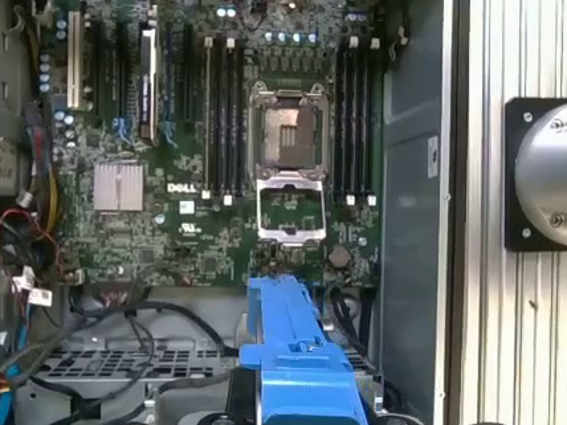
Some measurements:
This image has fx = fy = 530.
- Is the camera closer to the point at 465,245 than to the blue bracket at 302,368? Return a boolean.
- false
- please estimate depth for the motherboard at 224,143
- ~496 millimetres
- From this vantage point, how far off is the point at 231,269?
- ~501 millimetres
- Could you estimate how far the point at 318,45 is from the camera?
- ~510 millimetres
